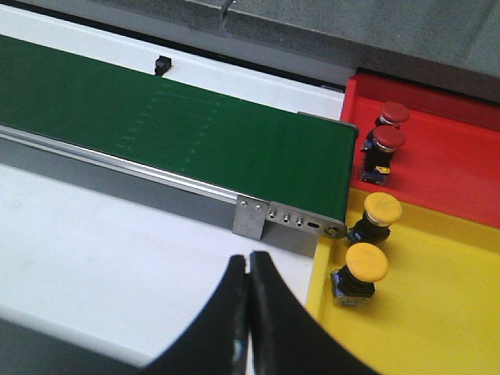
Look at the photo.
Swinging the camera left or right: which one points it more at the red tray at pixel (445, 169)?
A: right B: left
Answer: A
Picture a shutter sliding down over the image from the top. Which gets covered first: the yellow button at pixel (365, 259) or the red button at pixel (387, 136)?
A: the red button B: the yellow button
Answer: A
